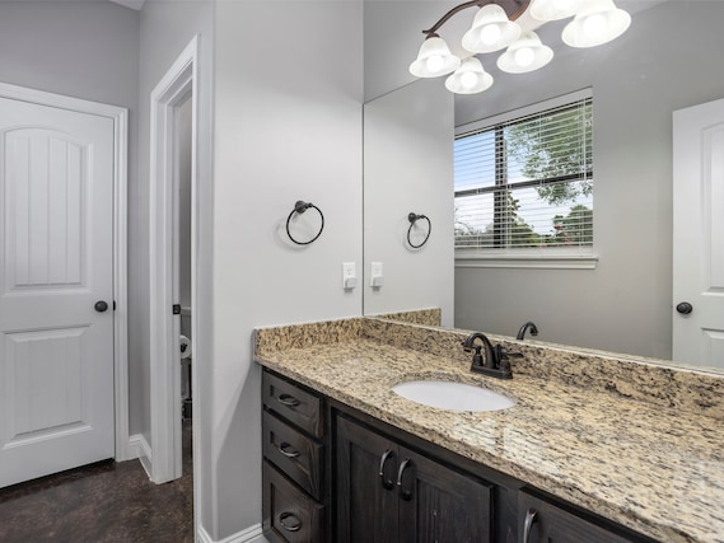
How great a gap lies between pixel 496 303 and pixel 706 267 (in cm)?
63

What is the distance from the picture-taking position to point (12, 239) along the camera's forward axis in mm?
2168

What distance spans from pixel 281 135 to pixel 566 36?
1.08m

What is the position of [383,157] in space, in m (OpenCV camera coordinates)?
(0.11, -0.55, 1.98)

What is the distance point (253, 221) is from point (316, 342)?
595 mm

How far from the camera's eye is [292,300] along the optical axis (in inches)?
69.7

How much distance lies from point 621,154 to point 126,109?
2.62 m

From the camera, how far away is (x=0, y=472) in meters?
2.17

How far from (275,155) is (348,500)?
4.27 feet

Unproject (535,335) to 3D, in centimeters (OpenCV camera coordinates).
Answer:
(60, 22, 141)

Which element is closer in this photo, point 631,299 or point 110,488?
point 631,299

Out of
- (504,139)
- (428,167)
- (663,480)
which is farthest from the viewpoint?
(428,167)

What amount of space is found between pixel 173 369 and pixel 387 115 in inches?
68.8

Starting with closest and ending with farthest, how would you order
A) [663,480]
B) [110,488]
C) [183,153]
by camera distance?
[663,480]
[110,488]
[183,153]

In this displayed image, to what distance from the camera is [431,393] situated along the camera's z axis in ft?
4.59

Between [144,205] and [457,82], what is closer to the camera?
[457,82]

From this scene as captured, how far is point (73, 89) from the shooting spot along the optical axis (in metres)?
2.34

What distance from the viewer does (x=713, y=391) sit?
1021 mm

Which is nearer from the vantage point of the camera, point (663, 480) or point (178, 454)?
point (663, 480)

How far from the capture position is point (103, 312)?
96.4 inches

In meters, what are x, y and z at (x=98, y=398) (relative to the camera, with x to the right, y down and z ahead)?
(-1.56, 0.75, 2.44)

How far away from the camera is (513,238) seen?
1.47 meters

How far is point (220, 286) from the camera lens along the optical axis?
156 centimetres
